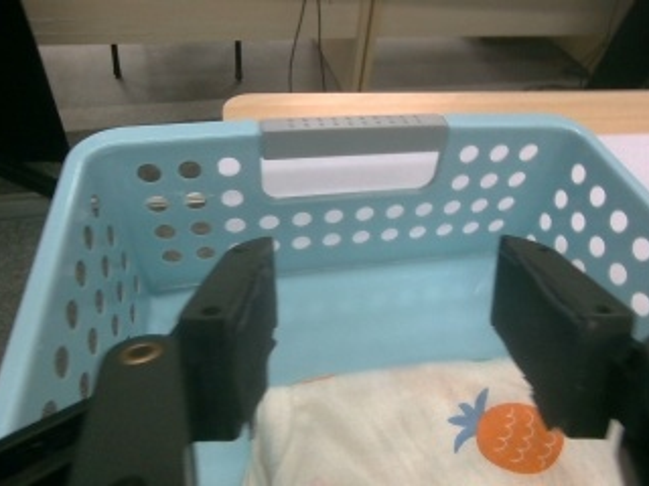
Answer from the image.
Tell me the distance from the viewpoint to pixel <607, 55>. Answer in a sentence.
The camera sees pixel <607, 55> at a depth of 1.36 meters.
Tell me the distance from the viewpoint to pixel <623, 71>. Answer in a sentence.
The camera sees pixel <623, 71> at a depth of 1.35 meters.
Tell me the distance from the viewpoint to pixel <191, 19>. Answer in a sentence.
The camera sees pixel <191, 19> at a depth of 1.20 meters.
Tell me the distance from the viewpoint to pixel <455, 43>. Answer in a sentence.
The camera sees pixel <455, 43> at a depth of 1.93 meters.
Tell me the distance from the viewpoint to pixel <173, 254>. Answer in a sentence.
The camera sees pixel <173, 254> at a depth of 0.20 meters.
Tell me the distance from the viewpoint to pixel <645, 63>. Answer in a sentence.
The camera sees pixel <645, 63> at a depth of 1.29 meters.
